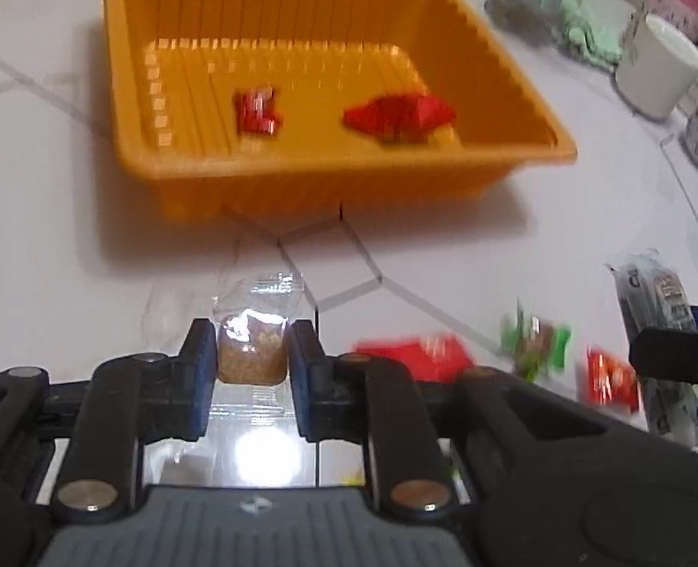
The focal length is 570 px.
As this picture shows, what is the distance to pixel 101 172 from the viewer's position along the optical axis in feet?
0.980

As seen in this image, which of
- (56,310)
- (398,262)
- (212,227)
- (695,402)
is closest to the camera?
(695,402)

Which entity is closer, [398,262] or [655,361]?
[655,361]

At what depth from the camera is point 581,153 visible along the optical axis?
465mm

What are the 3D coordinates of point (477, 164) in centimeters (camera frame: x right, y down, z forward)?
(7.2, -6.3, 30.2)

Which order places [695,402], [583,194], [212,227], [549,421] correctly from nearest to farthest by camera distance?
[549,421]
[695,402]
[212,227]
[583,194]

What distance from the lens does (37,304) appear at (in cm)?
24.7

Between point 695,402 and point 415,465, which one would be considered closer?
point 415,465

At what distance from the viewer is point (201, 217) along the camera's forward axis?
0.305 m

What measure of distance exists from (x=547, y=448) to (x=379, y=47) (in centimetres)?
43.0

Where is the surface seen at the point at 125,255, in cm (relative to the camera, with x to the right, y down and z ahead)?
(-11.5, -1.3, 27.8)

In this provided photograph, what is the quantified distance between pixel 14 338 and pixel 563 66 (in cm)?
56.2

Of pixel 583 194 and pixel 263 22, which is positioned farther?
pixel 583 194

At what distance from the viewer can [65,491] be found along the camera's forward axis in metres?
0.060

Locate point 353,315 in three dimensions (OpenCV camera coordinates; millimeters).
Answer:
(2, 17, 305)

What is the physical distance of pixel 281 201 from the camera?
0.314 meters

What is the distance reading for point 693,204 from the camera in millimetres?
489

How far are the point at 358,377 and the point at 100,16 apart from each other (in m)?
0.391

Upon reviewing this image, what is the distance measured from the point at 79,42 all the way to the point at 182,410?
357mm

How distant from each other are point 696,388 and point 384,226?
0.682 ft

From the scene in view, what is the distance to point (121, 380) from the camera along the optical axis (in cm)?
9.1

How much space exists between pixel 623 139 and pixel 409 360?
1.253ft

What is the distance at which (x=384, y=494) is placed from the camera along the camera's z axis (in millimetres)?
67
